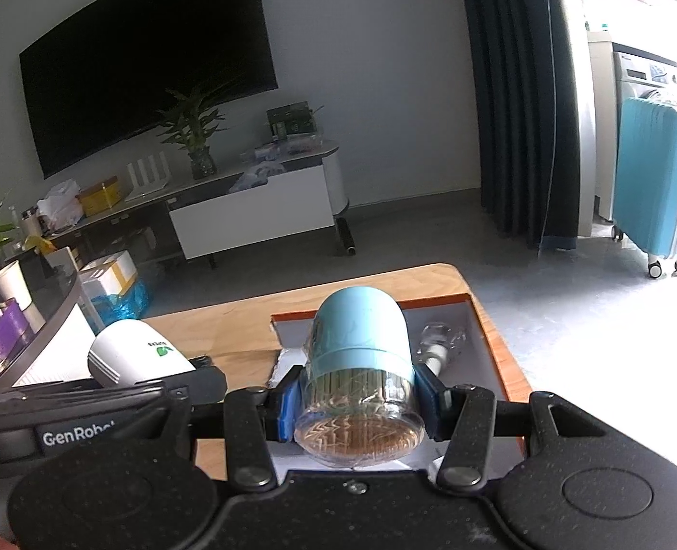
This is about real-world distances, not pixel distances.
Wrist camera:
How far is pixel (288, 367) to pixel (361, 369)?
roughly 0.30 m

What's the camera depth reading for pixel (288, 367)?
0.39 m, roughly.

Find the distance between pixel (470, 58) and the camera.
I'd say 1.32 m.

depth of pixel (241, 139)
Maybe 1.50 m.

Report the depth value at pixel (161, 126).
I'd estimate 1.28 m.

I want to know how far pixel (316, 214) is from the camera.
I'd say 1.26 m.

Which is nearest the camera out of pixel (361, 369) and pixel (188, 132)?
Pixel (361, 369), I think.

